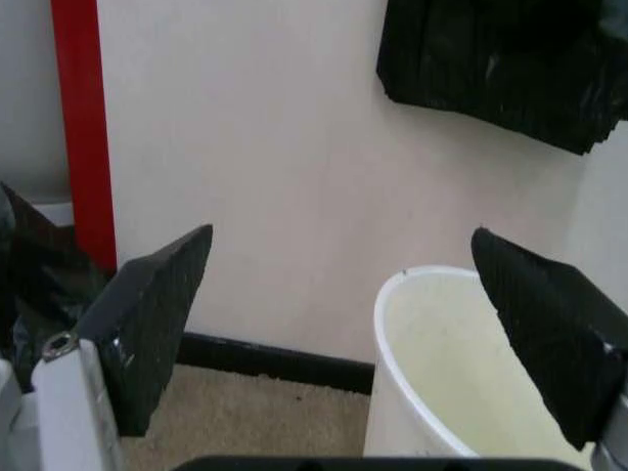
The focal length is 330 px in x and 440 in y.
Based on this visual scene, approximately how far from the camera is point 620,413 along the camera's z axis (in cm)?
6.9

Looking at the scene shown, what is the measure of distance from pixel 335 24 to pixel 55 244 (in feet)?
1.603

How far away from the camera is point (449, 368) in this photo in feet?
1.505

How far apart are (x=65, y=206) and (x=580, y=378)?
3.087 feet

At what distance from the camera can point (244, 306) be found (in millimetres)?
595

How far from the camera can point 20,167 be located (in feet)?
2.347

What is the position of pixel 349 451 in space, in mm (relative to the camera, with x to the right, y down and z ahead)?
(60, 269, 547)

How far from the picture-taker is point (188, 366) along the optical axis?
61.9 cm

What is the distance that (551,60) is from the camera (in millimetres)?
408

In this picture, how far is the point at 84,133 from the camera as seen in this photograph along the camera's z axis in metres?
0.621

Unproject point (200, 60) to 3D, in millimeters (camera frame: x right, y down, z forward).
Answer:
(-162, -188, 478)

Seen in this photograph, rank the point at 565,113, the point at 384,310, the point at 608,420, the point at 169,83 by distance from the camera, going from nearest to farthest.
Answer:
1. the point at 608,420
2. the point at 384,310
3. the point at 565,113
4. the point at 169,83

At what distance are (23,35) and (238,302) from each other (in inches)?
22.54

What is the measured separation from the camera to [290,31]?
462mm

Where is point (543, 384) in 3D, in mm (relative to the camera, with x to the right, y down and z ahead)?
(63, 30, 89)

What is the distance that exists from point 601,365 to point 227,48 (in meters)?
0.493

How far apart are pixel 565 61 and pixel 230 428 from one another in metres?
0.612

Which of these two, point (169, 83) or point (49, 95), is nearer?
point (169, 83)

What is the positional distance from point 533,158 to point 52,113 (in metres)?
0.912

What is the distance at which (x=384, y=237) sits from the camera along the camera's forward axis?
547mm

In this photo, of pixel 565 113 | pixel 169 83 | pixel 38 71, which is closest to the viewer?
pixel 565 113

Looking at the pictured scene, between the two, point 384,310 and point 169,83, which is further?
point 169,83

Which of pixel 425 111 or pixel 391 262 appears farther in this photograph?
pixel 391 262
